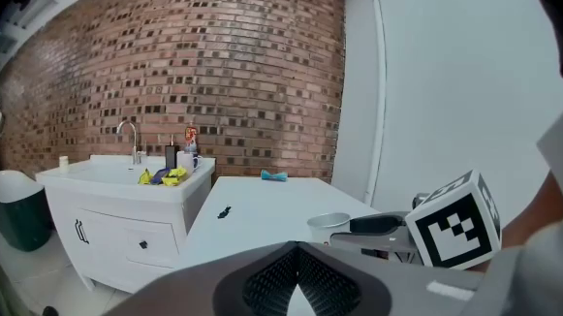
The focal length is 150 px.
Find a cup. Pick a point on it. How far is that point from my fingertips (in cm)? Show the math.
Where the fingertips would meet: pixel (306, 237), depth ≈ 11.0 cm
Cup: pixel (323, 228), depth ≈ 20.6 cm
Forward = object depth − fingertip depth = 20.6 − 11.0 = 9.6 cm
Right of the fingertips ≈ 3.2 cm
Down from the fingertips ≈ 3.3 cm
Distance = √(forward² + right² + down²) = √(9.6² + 3.2² + 3.3²) = 10.6 cm
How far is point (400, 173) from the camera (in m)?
0.596
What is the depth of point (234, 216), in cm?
37.7
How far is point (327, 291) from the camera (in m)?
0.072
